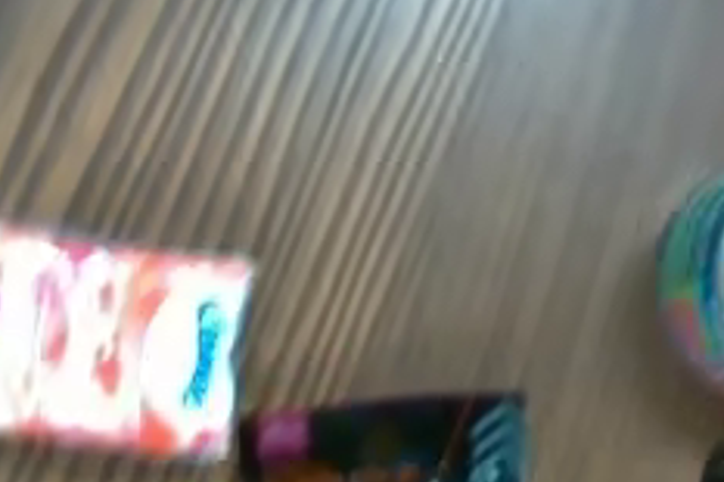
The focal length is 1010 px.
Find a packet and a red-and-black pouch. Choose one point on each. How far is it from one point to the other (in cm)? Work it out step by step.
Packet: at (104, 321), depth ~ 26.1 cm
Red-and-black pouch: at (386, 477), depth ~ 27.5 cm
Offset in the image plane ~ 8.8 cm
Depth offset = 27.5 - 26.1 = 1.4 cm
Total distance = sqrt(offset in the image plane**2 + depth offset**2) = sqrt(8.8**2 + 1.4**2) = 8.9 cm
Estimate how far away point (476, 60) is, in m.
0.312
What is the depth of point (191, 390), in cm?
26.0
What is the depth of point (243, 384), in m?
0.291
